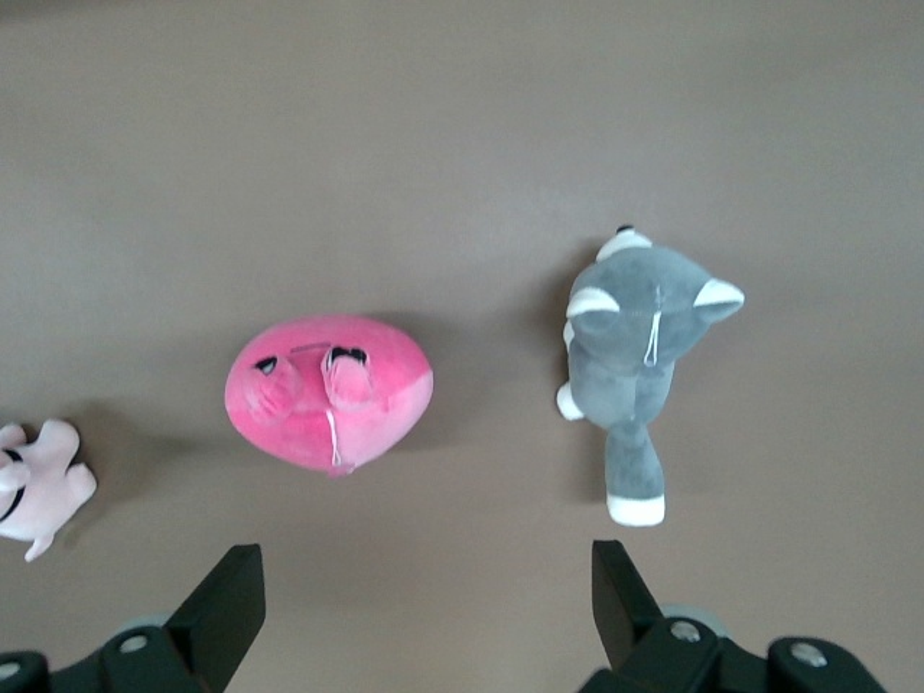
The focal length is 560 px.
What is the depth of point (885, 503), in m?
0.626
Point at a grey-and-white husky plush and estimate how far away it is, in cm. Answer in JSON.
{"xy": [643, 303], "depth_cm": 43.9}
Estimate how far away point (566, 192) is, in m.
0.579
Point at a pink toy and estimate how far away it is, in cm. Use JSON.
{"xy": [325, 390], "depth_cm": 44.3}
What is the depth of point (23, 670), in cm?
9.6
